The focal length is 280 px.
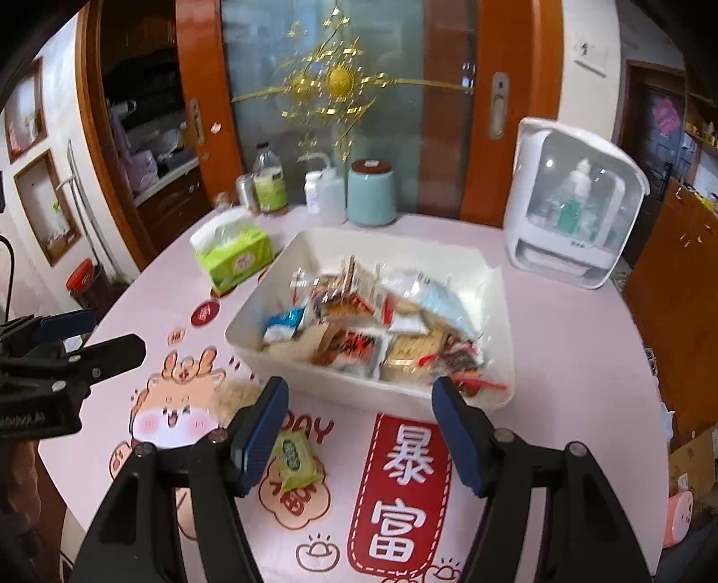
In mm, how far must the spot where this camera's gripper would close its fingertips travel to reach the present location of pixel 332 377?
132

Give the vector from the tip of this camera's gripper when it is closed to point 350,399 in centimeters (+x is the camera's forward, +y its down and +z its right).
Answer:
(16.4, 6.4, -1.2)

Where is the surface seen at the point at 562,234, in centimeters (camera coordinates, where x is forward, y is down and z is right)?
(38.3, -13.4, 36.6)

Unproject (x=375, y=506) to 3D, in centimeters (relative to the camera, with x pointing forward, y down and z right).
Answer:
(23.3, 20.7, 1.7)

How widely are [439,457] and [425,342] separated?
143 mm

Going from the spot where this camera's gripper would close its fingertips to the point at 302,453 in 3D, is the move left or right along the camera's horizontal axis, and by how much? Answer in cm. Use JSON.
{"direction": "left", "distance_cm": 6.3}

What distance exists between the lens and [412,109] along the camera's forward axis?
1.604 feet

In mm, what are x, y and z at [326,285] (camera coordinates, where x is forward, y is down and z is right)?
(362, -31, -45)

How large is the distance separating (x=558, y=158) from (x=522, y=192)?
10.1 centimetres

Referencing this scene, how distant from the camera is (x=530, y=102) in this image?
36.3cm

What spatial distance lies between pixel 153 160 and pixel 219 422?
1.555m

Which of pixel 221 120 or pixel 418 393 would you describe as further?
pixel 221 120

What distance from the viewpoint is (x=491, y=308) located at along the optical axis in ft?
1.158

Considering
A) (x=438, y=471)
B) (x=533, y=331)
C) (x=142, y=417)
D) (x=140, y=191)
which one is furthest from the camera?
(x=140, y=191)

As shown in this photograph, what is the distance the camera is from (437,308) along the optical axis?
0.310 metres

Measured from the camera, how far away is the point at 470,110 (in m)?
0.449

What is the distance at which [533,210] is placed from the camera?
0.393 m

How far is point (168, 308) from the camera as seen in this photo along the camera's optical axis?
0.443 metres

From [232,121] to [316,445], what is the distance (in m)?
0.768

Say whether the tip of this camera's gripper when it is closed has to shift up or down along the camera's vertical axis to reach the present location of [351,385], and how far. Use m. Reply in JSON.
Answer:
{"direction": "down", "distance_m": 0.036}

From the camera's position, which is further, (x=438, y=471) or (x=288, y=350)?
(x=288, y=350)

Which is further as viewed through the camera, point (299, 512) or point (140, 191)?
point (140, 191)

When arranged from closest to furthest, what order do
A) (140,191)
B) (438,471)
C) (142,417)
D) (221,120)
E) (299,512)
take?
(299,512) → (438,471) → (142,417) → (221,120) → (140,191)

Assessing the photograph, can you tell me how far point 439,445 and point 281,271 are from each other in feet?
1.038

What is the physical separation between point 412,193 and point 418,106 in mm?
232

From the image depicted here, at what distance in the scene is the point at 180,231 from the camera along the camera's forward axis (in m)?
1.345

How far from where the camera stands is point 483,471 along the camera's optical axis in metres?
0.065
